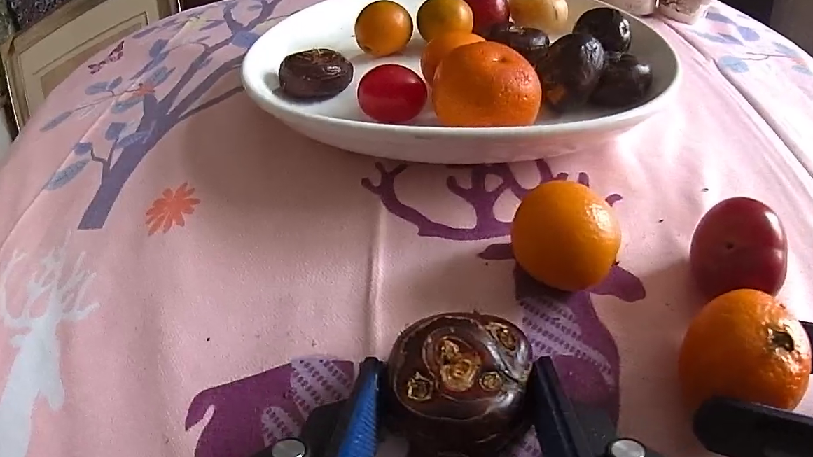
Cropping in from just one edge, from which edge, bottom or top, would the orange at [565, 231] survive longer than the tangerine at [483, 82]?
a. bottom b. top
b. top

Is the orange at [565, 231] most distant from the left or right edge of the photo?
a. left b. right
a. left

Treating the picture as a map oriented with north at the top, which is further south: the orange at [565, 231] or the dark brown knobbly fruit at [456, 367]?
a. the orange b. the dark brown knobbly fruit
b. the dark brown knobbly fruit

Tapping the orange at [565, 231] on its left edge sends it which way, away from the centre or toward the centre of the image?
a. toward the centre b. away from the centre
b. away from the centre

